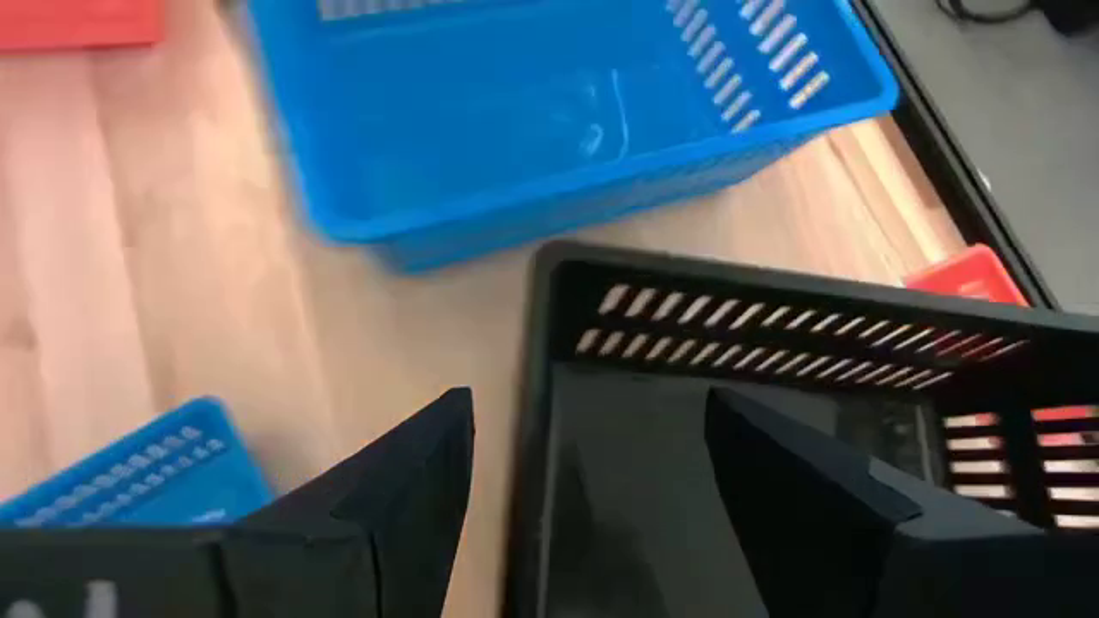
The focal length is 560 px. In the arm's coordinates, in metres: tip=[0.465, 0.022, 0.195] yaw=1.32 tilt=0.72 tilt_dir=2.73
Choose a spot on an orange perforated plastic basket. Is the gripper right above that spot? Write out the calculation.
Orange perforated plastic basket: at (112, 26)
Where the gripper would land: (509, 474)
Error right in the image ≈ -0.237 m
Error up in the image ≈ 0.239 m
Image right, in the arm's axes = (cos(yaw), sin(yaw)) = (cos(1.32), sin(1.32)) = (0.248, 0.969)
Image up, in the arm's axes = (-sin(yaw), cos(yaw)) = (-0.969, 0.248)
Move = error right · image right + error up · image up = -0.237 · (0.248, 0.969) + 0.239 · (-0.969, 0.248) = (-0.290, -0.170) m
Target = tip + move = (0.465, 0.022) + (-0.290, -0.170) = (0.175, -0.148) m
Distance to move = √((-0.290)² + (-0.170)²) = 0.336 m
Lined up (within 0.02 m)? 0.336 ≥ 0.02, so no
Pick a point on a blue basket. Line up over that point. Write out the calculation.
Blue basket: at (502, 121)
Where the gripper would land: (509, 474)
Error right in the image ≈ -0.012 m
Error up in the image ≈ 0.222 m
Image right, in the arm's axes = (cos(yaw), sin(yaw)) = (cos(1.32), sin(1.32)) = (0.248, 0.969)
Image up, in the arm's axes = (-sin(yaw), cos(yaw)) = (-0.969, 0.248)
Move = error right · image right + error up · image up = -0.012 · (0.248, 0.969) + 0.222 · (-0.969, 0.248) = (-0.218, 0.043) m
Target = tip + move = (0.465, 0.022) + (-0.218, 0.043) = (0.247, 0.065) m
Distance to move = √((-0.218)² + 0.043²) = 0.222 m
Already lined up (within 0.02 m)? 0.222 ≥ 0.02, so no
